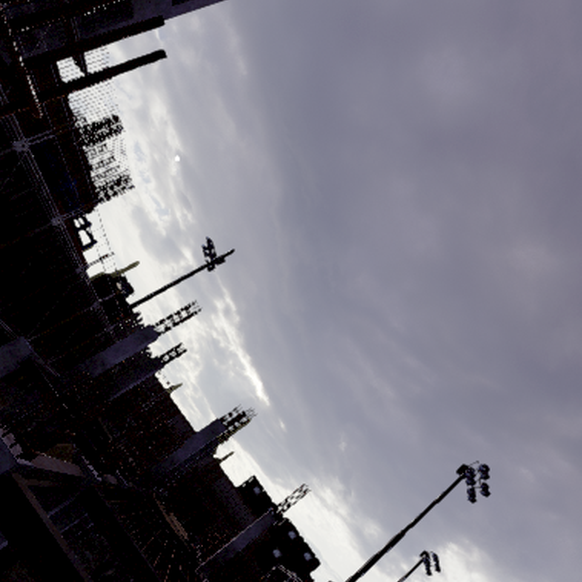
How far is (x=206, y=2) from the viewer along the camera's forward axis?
24.6 m

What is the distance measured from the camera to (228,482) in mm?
49028

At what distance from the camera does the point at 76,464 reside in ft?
32.6

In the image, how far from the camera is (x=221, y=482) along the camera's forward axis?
161ft

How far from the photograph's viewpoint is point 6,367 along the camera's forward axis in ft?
50.1

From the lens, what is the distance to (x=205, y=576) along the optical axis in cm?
2066

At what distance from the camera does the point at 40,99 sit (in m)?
2.01

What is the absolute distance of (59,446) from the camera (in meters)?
21.1

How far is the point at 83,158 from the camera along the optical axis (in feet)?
90.9
